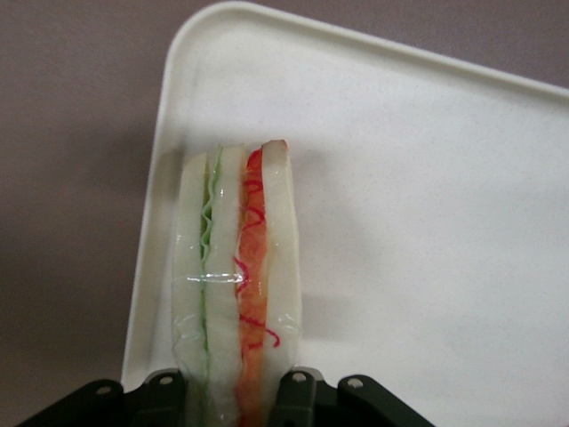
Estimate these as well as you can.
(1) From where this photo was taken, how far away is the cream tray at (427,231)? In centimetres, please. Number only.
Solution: 18.5
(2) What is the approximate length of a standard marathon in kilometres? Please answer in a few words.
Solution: About 42.2 kilometres.
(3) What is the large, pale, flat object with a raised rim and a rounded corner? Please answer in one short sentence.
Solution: It is a white or cream tray.
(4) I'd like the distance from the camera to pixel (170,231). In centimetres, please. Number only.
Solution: 19.4
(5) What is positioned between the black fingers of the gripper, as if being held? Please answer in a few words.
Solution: A sandwich in clear wrapping.
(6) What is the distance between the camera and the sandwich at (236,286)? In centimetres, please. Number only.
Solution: 12.3
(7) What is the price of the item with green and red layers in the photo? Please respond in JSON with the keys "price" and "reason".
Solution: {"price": null, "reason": "The price cannot be determined from the photo."}
